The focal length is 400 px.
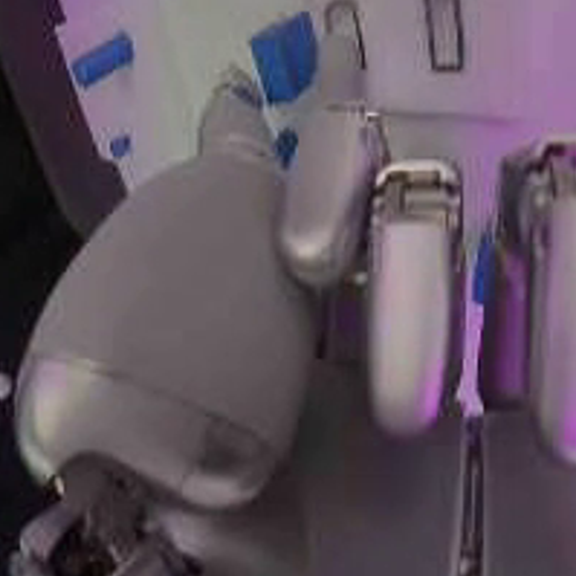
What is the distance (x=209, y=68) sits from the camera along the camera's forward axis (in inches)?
7.29

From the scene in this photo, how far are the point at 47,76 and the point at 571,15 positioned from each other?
47.0 centimetres

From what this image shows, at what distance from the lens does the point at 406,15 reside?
0.373ft

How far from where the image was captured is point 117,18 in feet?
0.691

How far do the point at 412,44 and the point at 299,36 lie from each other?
0.133 ft

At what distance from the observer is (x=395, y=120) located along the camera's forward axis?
5.68 inches

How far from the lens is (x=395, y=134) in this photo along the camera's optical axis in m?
0.149

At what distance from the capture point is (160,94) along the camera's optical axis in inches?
8.84

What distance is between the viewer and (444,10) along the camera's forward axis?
0.106 m

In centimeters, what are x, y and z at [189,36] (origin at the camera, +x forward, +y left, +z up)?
(18.1, 5.1, 10.2)

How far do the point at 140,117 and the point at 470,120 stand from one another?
21.9cm

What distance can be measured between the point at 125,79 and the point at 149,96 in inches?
1.03

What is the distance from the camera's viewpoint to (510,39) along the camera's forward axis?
0.100 metres

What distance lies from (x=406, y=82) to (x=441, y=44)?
18mm

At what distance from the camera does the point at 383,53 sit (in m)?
0.126

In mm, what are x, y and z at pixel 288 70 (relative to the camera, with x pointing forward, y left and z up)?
(124, 0, 58)

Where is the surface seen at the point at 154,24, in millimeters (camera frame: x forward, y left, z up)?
(192, 76, 116)
